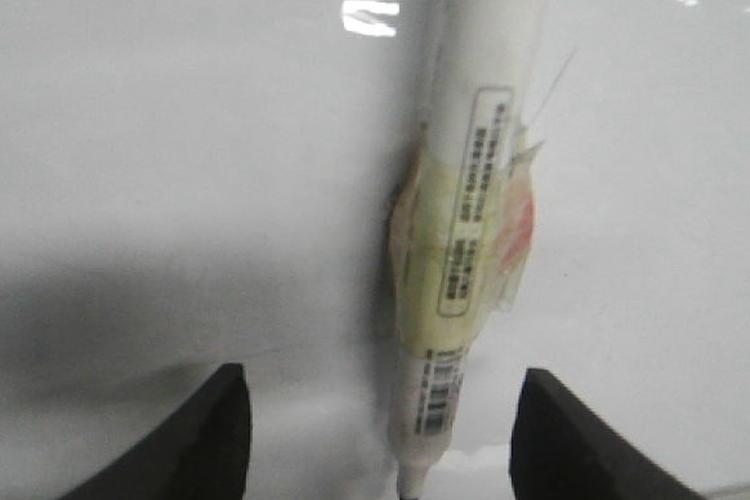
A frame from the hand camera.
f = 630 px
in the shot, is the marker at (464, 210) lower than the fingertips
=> No.
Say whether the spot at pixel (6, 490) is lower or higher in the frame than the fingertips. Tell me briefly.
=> The spot at pixel (6, 490) is lower in the frame.
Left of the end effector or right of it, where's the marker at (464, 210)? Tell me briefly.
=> Should be right.
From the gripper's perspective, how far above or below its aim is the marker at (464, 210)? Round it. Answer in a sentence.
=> The marker at (464, 210) is 0.04 m up.
